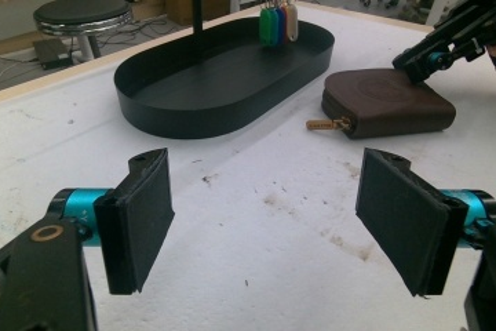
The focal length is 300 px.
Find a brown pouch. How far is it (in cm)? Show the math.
Location: (383, 106)
Opposite edges: (322, 107), (440, 97)
Size in pixels = √((440 − 322)² + (107 − 97)²) = 118 px
True size ≈ 10.7 cm
Distance = focal length × true size ÷ size in pixels = 300 × 10.7 ÷ 118 = 27.2 cm
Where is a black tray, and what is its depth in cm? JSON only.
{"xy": [204, 82], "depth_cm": 34.6}
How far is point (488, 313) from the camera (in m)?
0.067
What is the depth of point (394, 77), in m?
0.301
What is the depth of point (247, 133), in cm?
27.2
